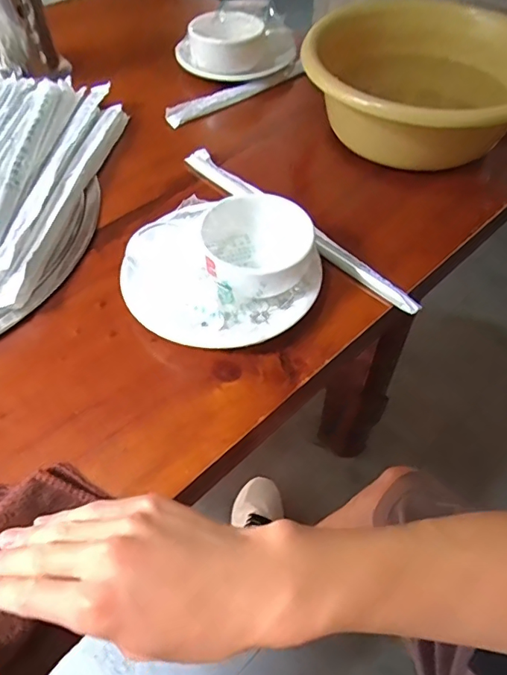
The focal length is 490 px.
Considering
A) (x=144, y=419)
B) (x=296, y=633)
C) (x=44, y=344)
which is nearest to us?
(x=296, y=633)

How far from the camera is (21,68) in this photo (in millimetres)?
614

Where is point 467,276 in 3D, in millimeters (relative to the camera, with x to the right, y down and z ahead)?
(584, -168, 1343)

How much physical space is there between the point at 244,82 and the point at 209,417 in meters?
0.470

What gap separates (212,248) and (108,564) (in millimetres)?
229

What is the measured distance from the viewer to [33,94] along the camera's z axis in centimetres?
52.8

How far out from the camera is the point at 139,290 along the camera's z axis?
1.280ft

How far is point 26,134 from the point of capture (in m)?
0.484

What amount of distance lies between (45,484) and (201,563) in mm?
129

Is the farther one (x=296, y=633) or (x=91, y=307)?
(x=91, y=307)

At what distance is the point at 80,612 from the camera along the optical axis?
225mm

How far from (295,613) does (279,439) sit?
0.826m

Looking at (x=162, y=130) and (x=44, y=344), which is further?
(x=162, y=130)

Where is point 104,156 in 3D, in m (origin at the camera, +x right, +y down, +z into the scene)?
(-0.161, -0.194, 0.529)

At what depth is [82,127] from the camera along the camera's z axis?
1.732 feet

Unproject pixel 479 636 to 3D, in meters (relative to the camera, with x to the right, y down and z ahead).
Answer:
(0.126, 0.167, 0.275)

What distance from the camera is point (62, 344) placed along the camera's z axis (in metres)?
0.392

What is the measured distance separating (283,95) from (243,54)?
71mm

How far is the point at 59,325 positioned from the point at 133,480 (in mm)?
153

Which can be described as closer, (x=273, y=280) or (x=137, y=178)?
(x=273, y=280)

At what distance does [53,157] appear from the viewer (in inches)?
19.42

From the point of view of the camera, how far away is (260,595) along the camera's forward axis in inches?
9.56

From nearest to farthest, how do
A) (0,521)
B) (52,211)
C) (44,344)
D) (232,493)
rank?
(0,521)
(44,344)
(52,211)
(232,493)
